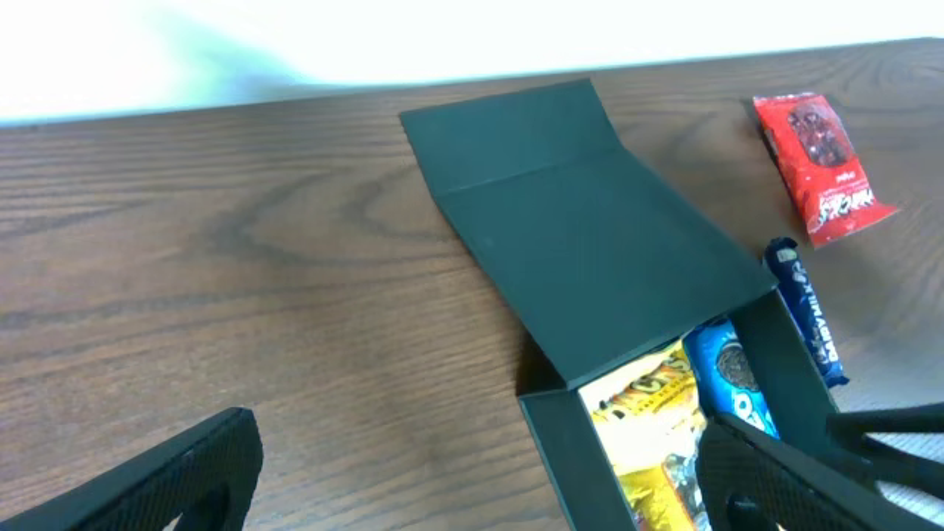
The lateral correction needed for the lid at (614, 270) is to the right.
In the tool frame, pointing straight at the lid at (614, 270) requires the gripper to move down.
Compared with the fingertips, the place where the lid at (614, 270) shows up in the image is higher.
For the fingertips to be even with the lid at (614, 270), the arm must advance 23.7 cm.
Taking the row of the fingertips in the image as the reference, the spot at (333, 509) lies below it.
